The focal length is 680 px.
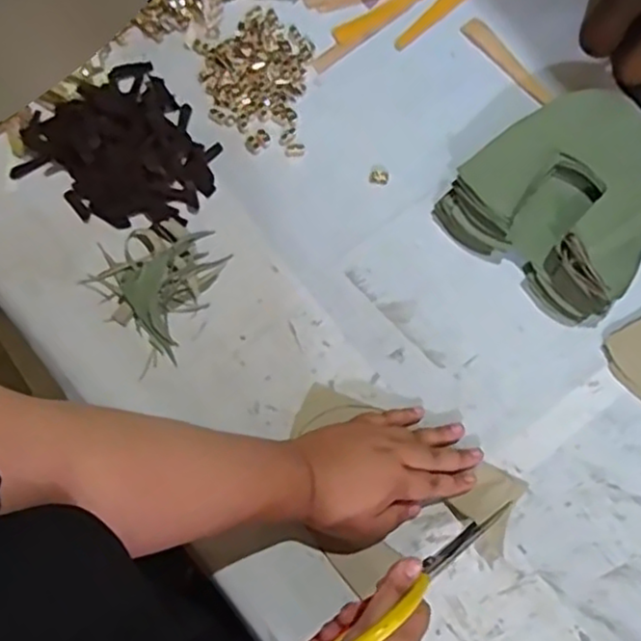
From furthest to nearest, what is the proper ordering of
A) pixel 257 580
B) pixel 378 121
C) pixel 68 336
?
pixel 378 121 → pixel 68 336 → pixel 257 580

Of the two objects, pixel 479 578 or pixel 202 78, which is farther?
pixel 202 78

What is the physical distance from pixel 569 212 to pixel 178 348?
1.209 ft

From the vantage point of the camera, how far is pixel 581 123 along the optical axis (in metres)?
0.636

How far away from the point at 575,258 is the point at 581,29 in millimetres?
256

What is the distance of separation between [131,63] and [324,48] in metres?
0.187

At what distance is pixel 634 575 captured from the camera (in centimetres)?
55.9

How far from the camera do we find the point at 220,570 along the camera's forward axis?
545mm

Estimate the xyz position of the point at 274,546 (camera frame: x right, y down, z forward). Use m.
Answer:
(-0.039, 0.189, 0.552)

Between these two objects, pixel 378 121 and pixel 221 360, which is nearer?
pixel 221 360

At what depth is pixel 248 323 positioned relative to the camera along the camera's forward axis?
611mm

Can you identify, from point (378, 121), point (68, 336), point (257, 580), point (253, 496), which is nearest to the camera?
point (253, 496)

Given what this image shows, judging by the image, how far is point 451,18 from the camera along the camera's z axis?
0.714m

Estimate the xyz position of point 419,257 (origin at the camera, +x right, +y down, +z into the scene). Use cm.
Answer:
(8.9, -5.4, 63.5)

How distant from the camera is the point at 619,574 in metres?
0.558

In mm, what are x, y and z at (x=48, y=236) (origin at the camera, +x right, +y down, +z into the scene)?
(-246, -74, 622)

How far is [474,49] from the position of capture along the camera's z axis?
0.700 metres

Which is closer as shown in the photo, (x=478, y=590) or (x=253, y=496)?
(x=253, y=496)

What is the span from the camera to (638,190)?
24.39 inches

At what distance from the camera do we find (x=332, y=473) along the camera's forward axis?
1.688 ft

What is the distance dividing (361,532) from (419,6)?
0.513m

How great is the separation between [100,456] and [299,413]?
9.97 inches

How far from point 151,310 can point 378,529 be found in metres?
0.268
